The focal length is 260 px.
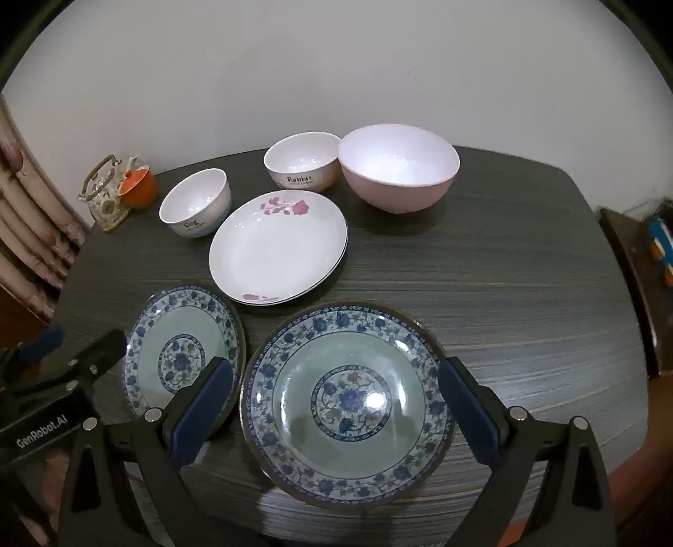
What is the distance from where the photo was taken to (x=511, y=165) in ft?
1.212

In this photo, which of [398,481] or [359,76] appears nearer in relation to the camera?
[398,481]

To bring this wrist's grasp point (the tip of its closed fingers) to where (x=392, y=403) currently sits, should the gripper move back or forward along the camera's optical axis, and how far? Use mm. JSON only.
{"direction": "forward", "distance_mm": 84}

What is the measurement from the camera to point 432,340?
22.1cm

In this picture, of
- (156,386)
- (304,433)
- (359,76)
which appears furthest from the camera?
(359,76)

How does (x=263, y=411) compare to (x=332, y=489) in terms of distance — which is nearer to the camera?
(x=332, y=489)

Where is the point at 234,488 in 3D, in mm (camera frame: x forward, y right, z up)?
(181, -98, -198)

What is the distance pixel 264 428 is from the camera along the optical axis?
20.1 centimetres

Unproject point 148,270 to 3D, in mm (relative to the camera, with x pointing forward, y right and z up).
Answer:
(324, -289, 24)

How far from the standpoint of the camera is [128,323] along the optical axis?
28.2 centimetres

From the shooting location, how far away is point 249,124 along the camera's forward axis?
15.65 inches

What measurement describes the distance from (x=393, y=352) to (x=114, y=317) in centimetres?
40.1

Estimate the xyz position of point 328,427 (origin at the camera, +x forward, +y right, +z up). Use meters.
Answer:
(0.207, -0.006, -0.126)

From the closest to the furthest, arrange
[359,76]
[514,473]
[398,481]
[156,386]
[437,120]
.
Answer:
[514,473]
[398,481]
[156,386]
[359,76]
[437,120]

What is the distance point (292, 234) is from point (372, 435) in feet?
0.804

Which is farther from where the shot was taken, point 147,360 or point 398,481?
point 147,360

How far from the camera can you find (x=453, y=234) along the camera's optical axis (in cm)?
29.8

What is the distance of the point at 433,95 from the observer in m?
0.326

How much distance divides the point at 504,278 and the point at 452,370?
0.233 meters

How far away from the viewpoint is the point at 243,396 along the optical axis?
0.210 meters

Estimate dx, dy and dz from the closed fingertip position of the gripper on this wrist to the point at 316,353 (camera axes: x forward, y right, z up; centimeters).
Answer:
(11.2, -1.9, -2.8)

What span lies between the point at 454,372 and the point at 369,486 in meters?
0.154

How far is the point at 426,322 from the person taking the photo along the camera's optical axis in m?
0.249

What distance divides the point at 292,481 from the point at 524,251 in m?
0.374

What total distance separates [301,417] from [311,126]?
450mm

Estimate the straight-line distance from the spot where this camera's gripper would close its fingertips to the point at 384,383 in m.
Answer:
0.116

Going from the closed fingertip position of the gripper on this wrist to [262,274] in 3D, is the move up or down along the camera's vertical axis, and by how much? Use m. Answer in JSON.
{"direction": "up", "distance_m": 0.050}
